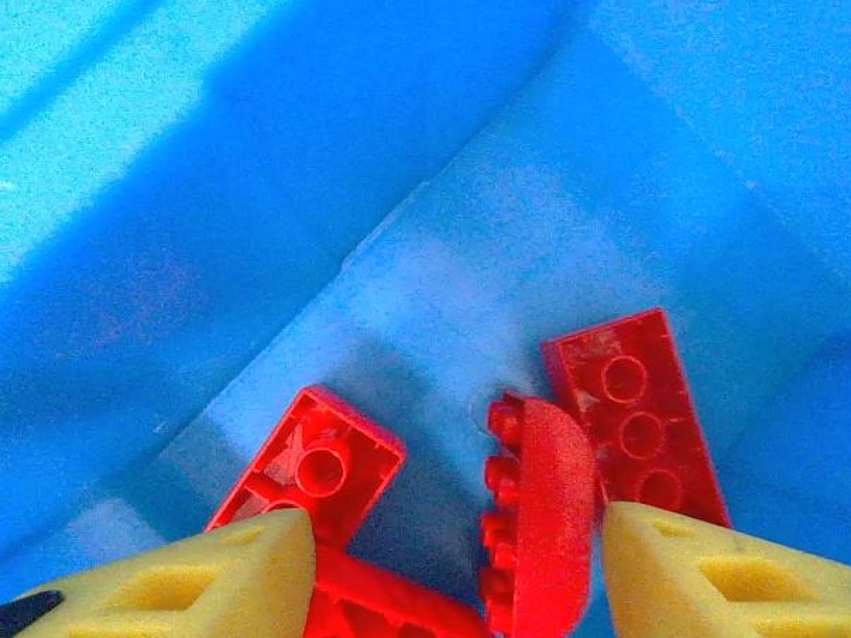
on-edge red brick pixel = (544, 535)
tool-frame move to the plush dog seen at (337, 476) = No plush dog visible.
